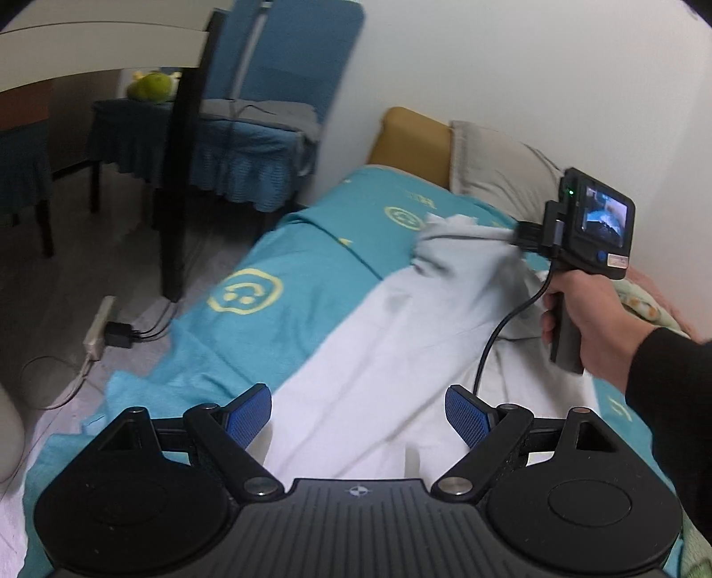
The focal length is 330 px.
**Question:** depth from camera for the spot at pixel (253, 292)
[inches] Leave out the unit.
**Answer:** 12.3

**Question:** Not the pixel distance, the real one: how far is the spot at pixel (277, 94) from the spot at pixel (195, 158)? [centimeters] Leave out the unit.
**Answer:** 45.3

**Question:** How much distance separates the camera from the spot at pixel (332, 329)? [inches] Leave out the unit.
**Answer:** 11.5

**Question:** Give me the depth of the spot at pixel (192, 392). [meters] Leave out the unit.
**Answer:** 0.195

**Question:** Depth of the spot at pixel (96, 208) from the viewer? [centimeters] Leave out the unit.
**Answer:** 90.2

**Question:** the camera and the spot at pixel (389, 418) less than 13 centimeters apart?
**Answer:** no

